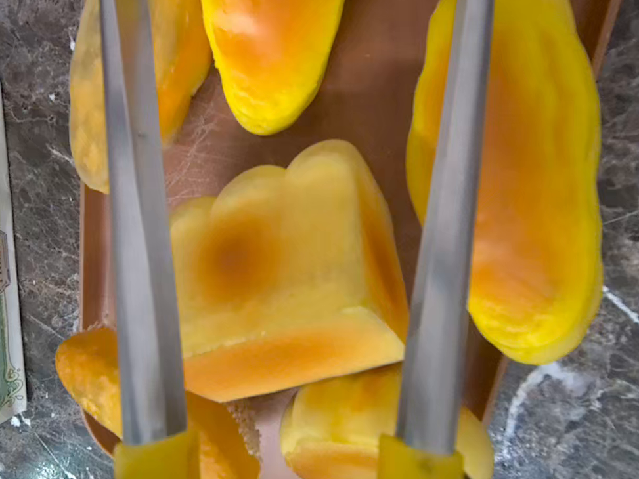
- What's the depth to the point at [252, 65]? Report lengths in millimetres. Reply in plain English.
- About 172 mm.
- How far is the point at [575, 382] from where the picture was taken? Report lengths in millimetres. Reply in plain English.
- It's roughly 197 mm from the lens.
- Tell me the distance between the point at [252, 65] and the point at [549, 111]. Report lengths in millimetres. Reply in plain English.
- 104 mm
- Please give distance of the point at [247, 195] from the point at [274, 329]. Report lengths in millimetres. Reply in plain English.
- Estimated: 55 mm.
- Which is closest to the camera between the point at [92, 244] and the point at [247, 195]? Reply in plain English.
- The point at [247, 195] is nearer the lens.
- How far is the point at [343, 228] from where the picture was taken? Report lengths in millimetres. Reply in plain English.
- Somewhere near 146 mm.
